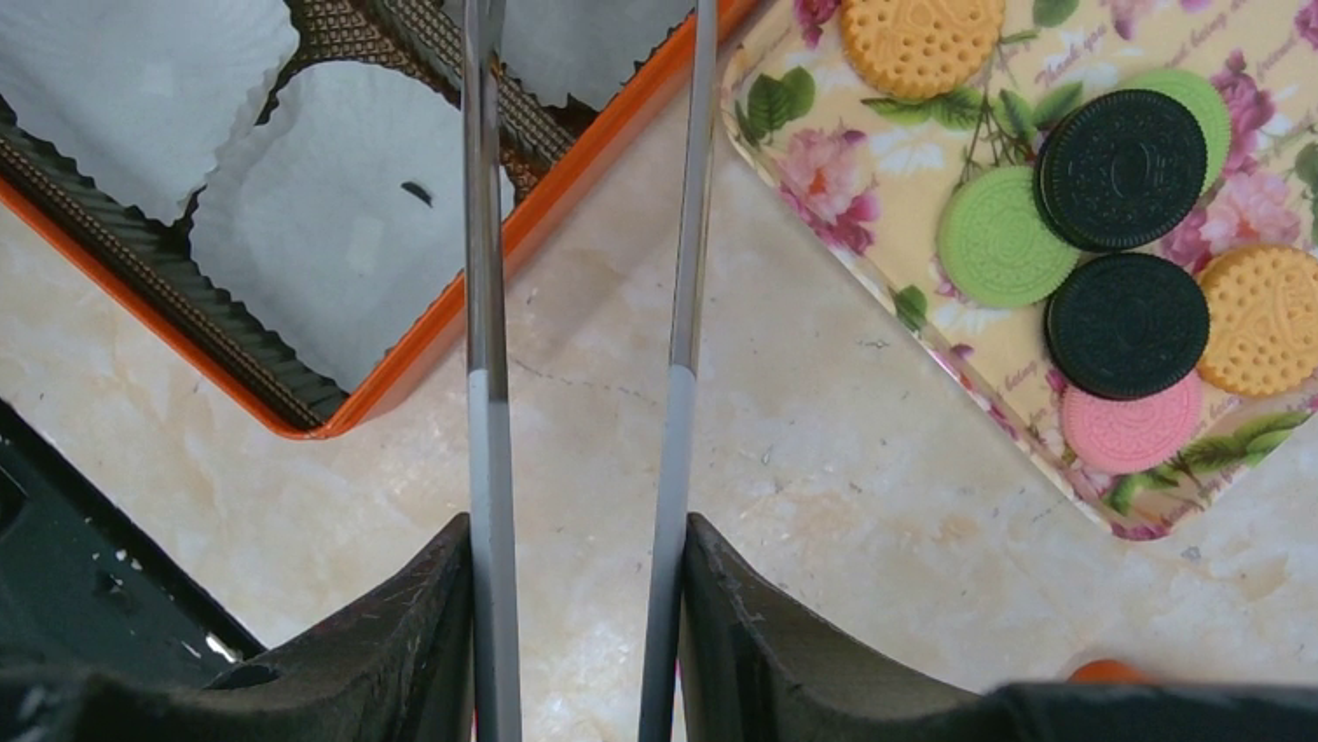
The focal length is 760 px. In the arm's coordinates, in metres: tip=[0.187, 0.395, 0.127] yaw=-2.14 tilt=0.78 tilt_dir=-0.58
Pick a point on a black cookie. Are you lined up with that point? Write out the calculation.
Black cookie: pixel (1125, 309)
Going straight down, the gripper lands at: (587, 455)
Error right in the image ≈ 0.167 m
Error up in the image ≈ 0.050 m
Image right, in the arm's axes = (cos(yaw), sin(yaw)) = (cos(-2.14), sin(-2.14)) = (-0.539, -0.842)
Image up, in the arm's axes = (-sin(yaw), cos(yaw)) = (0.842, -0.539)
Move = error right · image right + error up · image up = 0.167 · (-0.539, -0.842) + 0.050 · (0.842, -0.539) = (-0.048, -0.168) m
Goal = tip + move = (0.187, 0.395) + (-0.048, -0.168) = (0.139, 0.227) m
Length of the move = √((-0.048)² + (-0.168)²) = 0.175 m
Lined up (within 0.02 m)? 0.175 ≥ 0.02, so no
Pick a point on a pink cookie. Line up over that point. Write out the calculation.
Pink cookie: pixel (1125, 435)
Going straight down, the gripper lands at: (587, 455)
Error right in the image ≈ 0.179 m
Error up in the image ≈ 0.009 m
Image right, in the arm's axes = (cos(yaw), sin(yaw)) = (cos(-2.14), sin(-2.14)) = (-0.539, -0.842)
Image up, in the arm's axes = (-sin(yaw), cos(yaw)) = (0.842, -0.539)
Move = error right · image right + error up · image up = 0.179 · (-0.539, -0.842) + 0.009 · (0.842, -0.539) = (-0.089, -0.156) m
Goal = tip + move = (0.187, 0.395) + (-0.089, -0.156) = (0.098, 0.239) m
Length of the move = √((-0.089)² + (-0.156)²) = 0.180 m
Lined up already (within 0.02 m)? 0.180 ≥ 0.02, so no
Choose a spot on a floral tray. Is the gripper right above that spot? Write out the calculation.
Floral tray: pixel (863, 156)
Going straight down, the gripper lands at: (587, 455)
Error right in the image ≈ 0.088 m
Error up in the image ≈ 0.099 m
Image right, in the arm's axes = (cos(yaw), sin(yaw)) = (cos(-2.14), sin(-2.14)) = (-0.539, -0.842)
Image up, in the arm's axes = (-sin(yaw), cos(yaw)) = (0.842, -0.539)
Move = error right · image right + error up · image up = 0.088 · (-0.539, -0.842) + 0.099 · (0.842, -0.539) = (0.036, -0.127) m
Goal = tip + move = (0.187, 0.395) + (0.036, -0.127) = (0.223, 0.268) m
Length of the move = √(0.036² + (-0.127)²) = 0.132 m
Lined up (within 0.02 m)? 0.132 ≥ 0.02, so no
